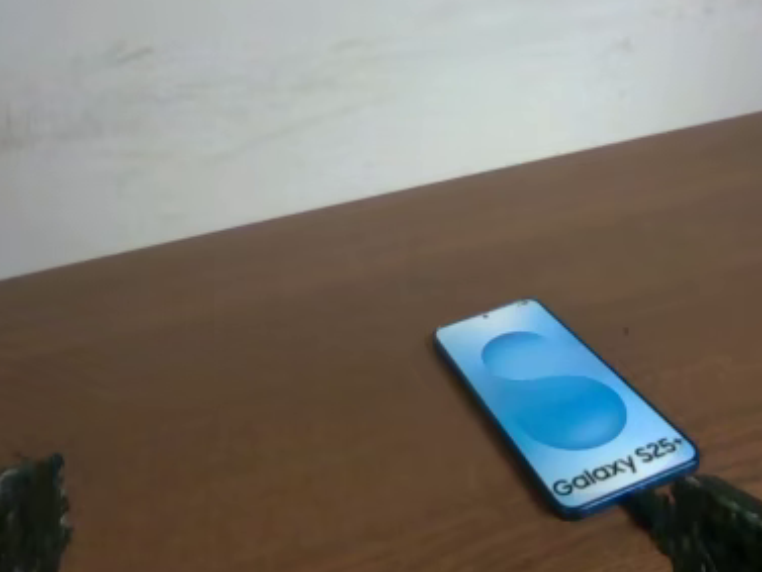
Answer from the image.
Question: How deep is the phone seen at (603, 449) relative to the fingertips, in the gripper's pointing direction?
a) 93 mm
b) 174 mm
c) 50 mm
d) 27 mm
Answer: b)

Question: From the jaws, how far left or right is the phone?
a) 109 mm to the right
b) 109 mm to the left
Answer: a)

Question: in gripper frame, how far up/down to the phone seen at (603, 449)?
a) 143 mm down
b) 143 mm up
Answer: a)

